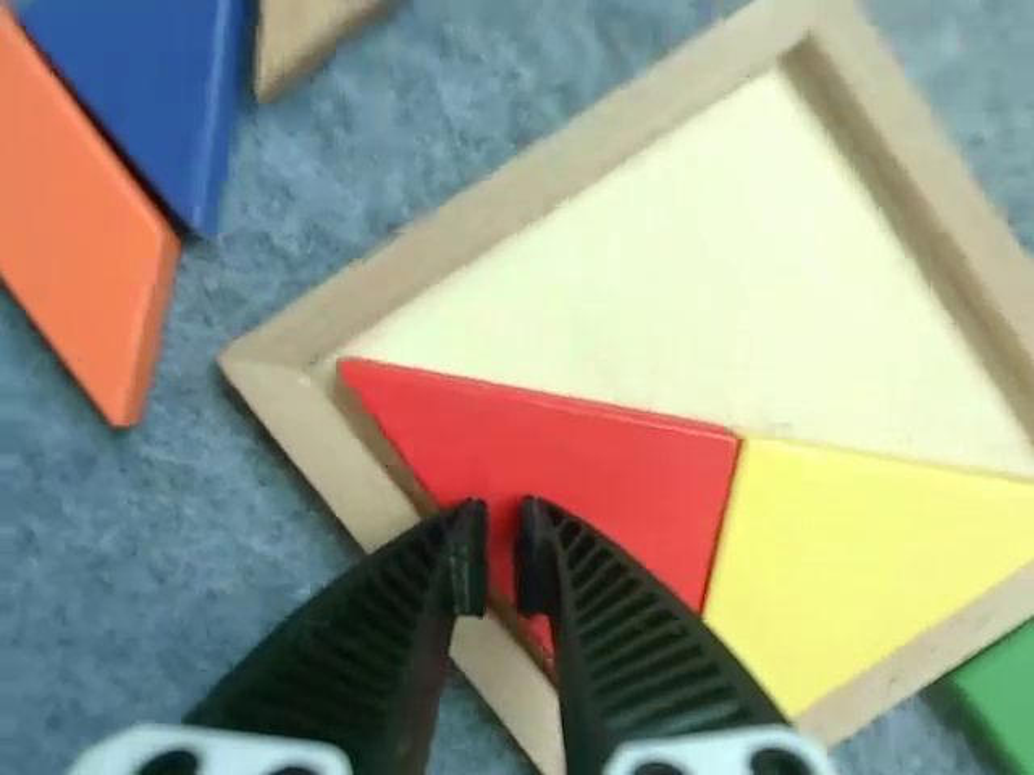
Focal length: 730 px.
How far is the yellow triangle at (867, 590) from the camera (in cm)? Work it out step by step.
Actual size ≈ 3.9 cm
Edge pixels: (853, 678), (889, 458)
Size in the image = √((889 − 853)² + (678 − 458)²) = 223 px
Depth = focal length × actual size ÷ size in the image = 730 × 3.9 ÷ 223 = 12.8 cm
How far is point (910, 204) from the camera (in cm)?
11.9
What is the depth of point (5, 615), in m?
0.125
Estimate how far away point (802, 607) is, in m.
0.122
